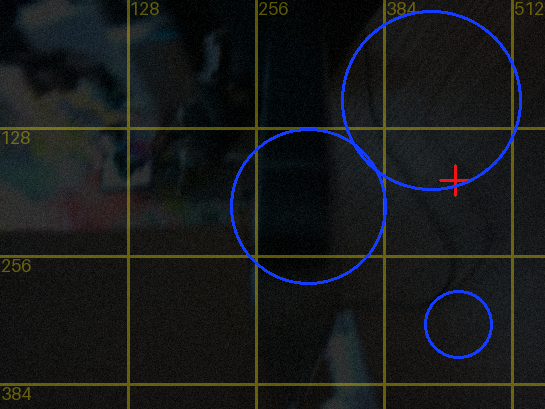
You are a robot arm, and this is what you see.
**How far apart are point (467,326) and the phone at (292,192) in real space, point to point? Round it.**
Close to 13 inches.

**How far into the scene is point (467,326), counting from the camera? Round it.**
The camera is 12 inches from point (467,326).

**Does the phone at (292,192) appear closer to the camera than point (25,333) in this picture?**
Yep.

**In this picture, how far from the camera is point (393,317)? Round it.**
I'd estimate 16 inches.

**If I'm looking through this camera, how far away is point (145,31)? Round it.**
Somewhere near 6 inches.

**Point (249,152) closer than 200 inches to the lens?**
Yep.

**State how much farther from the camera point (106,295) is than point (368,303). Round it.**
Looks like 14 inches.

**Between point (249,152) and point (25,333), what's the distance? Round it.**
Straight line: 70 inches.

